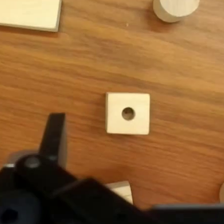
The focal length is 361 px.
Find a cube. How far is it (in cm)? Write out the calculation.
Pixel: (127, 127)
Edge pixels: (105, 113), (150, 114)
Size in the image = √((150 − 105)² + (114 − 113)²) = 45 px
Actual size ≈ 3.1 cm
Depth = focal length × actual size ÷ size in the image = 361 × 3.1 ÷ 45 = 24.9 cm
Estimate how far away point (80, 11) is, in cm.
28.6
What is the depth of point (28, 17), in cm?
27.0
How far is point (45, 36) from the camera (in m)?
0.29
